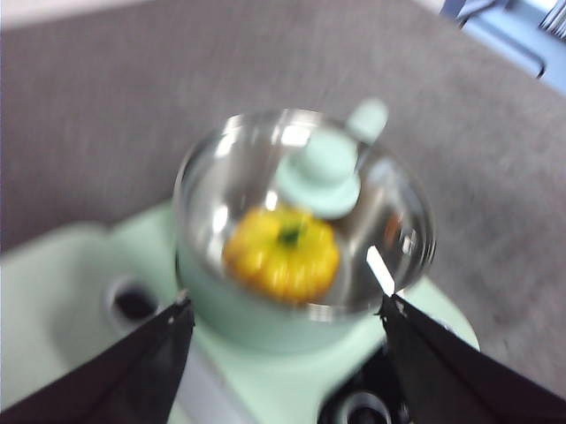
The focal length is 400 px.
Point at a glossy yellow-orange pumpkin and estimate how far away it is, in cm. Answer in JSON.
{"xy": [281, 253], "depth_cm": 24.4}
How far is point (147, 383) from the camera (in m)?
0.09
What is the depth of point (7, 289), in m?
0.23
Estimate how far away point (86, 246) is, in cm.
25.7
